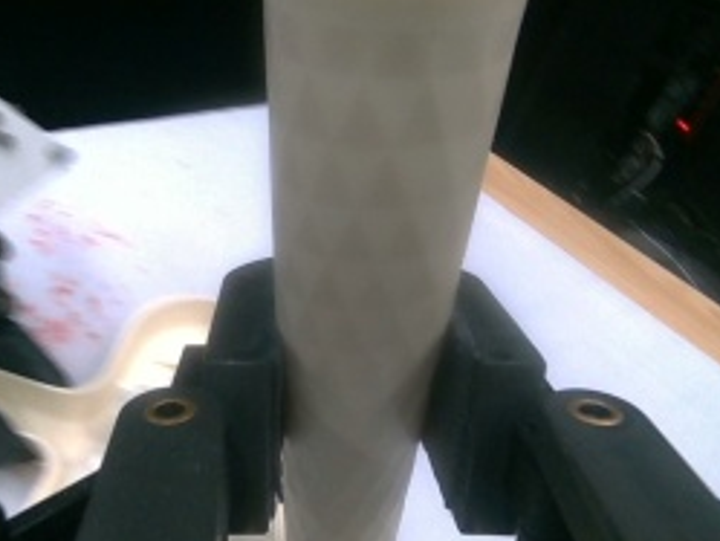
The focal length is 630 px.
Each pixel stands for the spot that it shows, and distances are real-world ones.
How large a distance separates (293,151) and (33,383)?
0.689ft

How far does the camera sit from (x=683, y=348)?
0.393 metres

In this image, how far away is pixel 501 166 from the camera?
0.567 meters

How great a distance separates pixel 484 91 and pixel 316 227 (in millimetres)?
23

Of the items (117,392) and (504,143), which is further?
(504,143)

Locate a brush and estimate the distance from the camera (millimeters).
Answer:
(394, 238), 71 millimeters

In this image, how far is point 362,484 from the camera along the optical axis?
96 millimetres

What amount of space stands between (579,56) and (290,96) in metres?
1.364

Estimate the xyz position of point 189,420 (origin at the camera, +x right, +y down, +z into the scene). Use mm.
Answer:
(-19, 17, 68)

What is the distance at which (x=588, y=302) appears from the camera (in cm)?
40.7

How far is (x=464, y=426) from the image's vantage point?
8.0cm

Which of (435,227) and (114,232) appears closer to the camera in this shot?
(435,227)

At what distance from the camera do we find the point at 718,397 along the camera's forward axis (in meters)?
0.364

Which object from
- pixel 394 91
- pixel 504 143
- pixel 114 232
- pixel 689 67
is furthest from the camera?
pixel 689 67

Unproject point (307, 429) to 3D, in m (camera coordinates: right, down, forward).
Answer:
(-0.008, 0.023, 0.090)

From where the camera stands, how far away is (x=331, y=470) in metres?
0.093

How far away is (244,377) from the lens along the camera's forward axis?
0.075 metres

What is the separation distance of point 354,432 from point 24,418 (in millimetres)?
205
